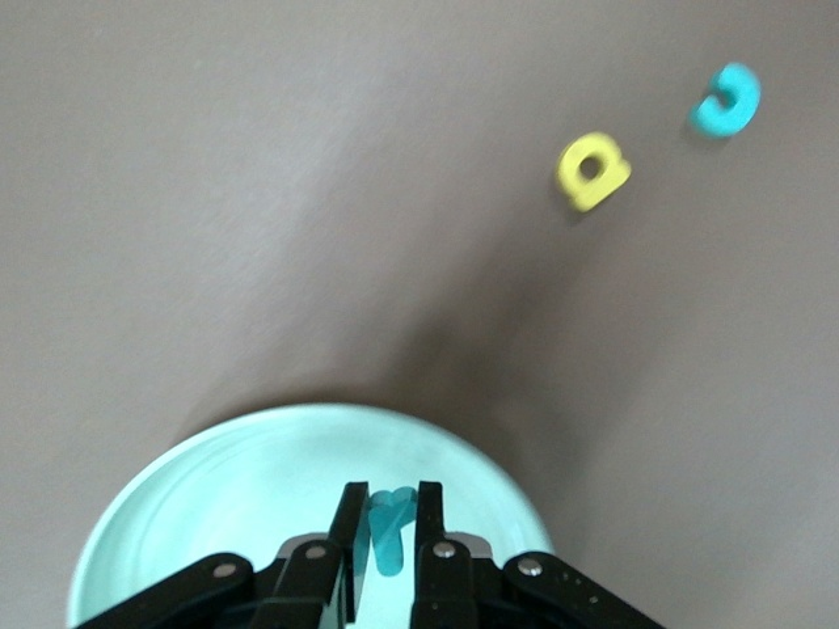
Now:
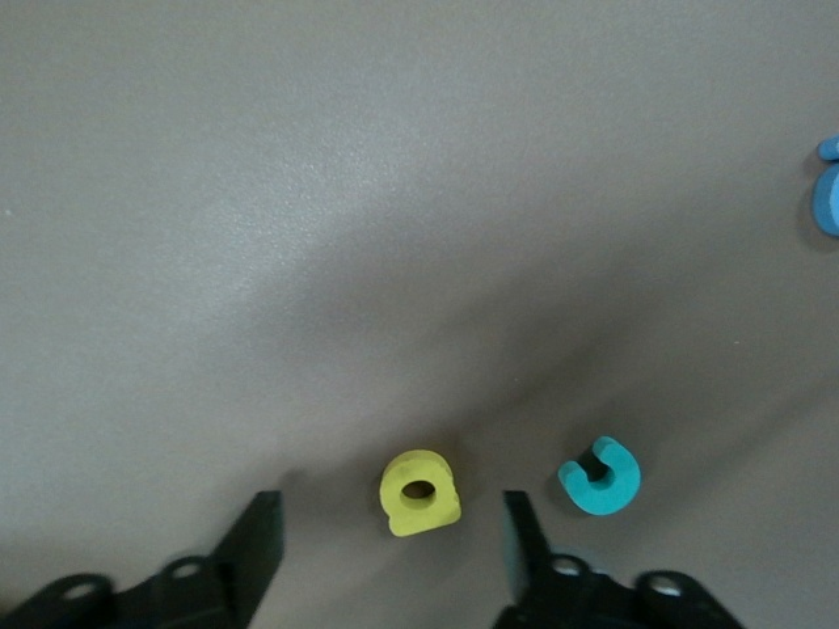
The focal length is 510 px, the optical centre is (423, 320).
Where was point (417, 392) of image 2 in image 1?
[559, 89]
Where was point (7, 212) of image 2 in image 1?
[191, 63]
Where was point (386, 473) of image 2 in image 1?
[561, 160]
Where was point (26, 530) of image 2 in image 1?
[300, 323]
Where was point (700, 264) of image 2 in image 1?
out of view
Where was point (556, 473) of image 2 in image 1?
[689, 117]
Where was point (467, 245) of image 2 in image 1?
out of view
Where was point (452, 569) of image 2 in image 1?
[635, 229]
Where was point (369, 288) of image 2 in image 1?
[493, 15]
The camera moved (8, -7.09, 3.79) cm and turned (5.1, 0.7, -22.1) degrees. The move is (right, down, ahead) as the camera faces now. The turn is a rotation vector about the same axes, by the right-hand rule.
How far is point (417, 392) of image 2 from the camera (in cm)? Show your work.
In image 1: (559, 89)
Lens distortion: small
Without the rotation = (559, 89) rotated by (-5.1, -0.7, 22.1) degrees = (614, 205)
Disparity in x = 614 - 417 = 197 px
Pixels from centre = 614 - 423 = 191 px
Depth = (focal length × move right - pixels from centre × move ahead) / disparity = (510 × 8 - 191 × 3.79) / 197 = (4080 - 723.89) / 197 = 3356.11 / 197 = 17.0 cm
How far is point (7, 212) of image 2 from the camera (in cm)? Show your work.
In image 1: (191, 63)
Lens distortion: small
Without the rotation = (191, 63) rotated by (-5.1, -0.7, 22.1) degrees = (295, 50)
Disparity in x = 295 - 7 = 288 px
Pixels from centre = 295 - 423 = -128 px
Depth = (focal length × move right - pixels from centre × move ahead) / disparity = (510 × 8 - (-128) × 3.79) / 288 = (4080 - (-485.12)) / 288 = 4565.12 / 288 = 15.9 cm
